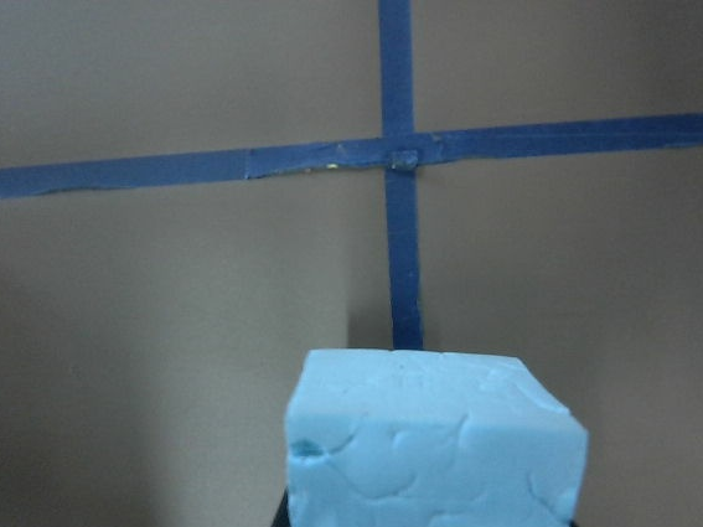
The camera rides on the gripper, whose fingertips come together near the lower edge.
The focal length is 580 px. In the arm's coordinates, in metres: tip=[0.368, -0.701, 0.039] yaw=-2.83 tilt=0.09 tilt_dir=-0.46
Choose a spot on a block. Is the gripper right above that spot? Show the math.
Block: pixel (435, 464)
Where the gripper would land: (413, 461)
Gap right in the image ~ 0.005 m
Gap up in the image ~ 0.028 m
Image right, in the arm's axes = (cos(yaw), sin(yaw)) = (cos(-2.83), sin(-2.83)) = (-0.952, -0.307)
Image up, in the arm's axes = (-sin(yaw), cos(yaw)) = (0.307, -0.952)
Move = gap right * image right + gap up * image up = 0.005 * (-0.952, -0.307) + 0.028 * (0.307, -0.952) = (0.004, -0.028) m
New position = tip + move = (0.368, -0.701) + (0.004, -0.028) = (0.372, -0.729) m
Length of the move = sqrt(0.004**2 + (-0.028)**2) = 0.028 m
Lined up (within 0.02 m)? 0.028 >= 0.02, so no
